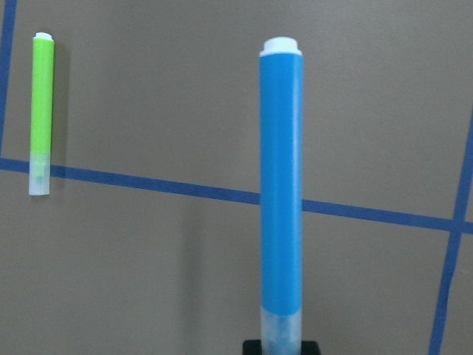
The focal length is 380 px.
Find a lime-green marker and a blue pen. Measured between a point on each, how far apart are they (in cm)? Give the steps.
Lime-green marker: pixel (43, 43), depth ≈ 29.3 cm
Blue pen: pixel (281, 57), depth ≈ 10.9 cm
Offset in the image plane ≈ 17.8 cm
Depth offset = 29.3 − 10.9 = 18.4 cm
Total distance = √(offset in the image plane² + depth offset²) = √(17.8² + 18.4²) = 25.6 cm
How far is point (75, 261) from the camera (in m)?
0.31
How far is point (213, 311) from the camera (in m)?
0.31
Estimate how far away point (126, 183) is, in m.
0.31
